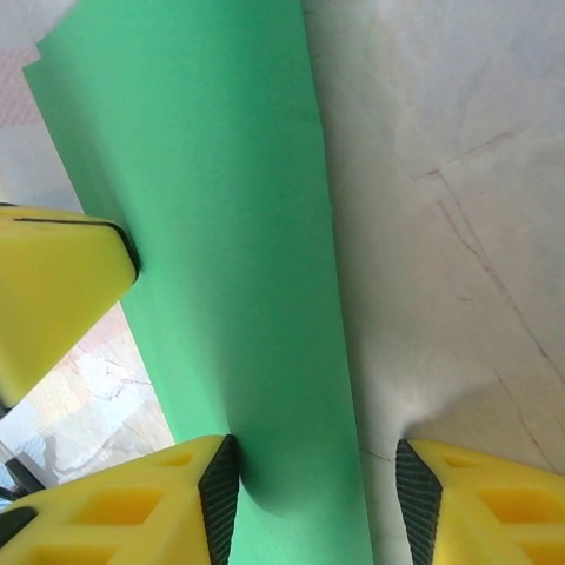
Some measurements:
**Question:** Is 4.8 centimeters more than the distance from the fingertips to the green sheet at pixel 175,102?
A) Yes B) No
**Answer:** B

